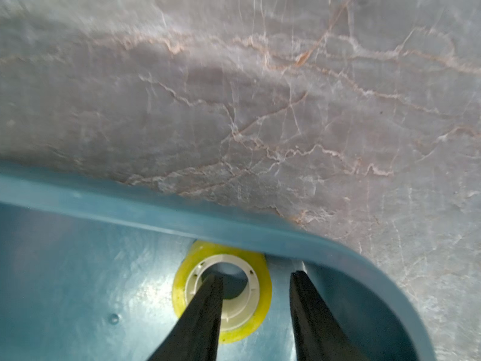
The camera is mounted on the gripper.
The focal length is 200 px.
Question: Quick one: lateral offset from the jaws to the yellow roll at <237, 332> in cm?
Answer: 1.0 cm left.

Question: What do the fingertips have to move, sideways, up/down and forward/back, to reach the tape roll at <246, 310> in cm?
Answer: 0.6 cm left, 1.6 cm down and 0.1 cm forward.

Question: What vertical correction in the tool frame aligns the tool tip with the yellow roll at <237, 332> in cm?
Answer: 2.4 cm down.

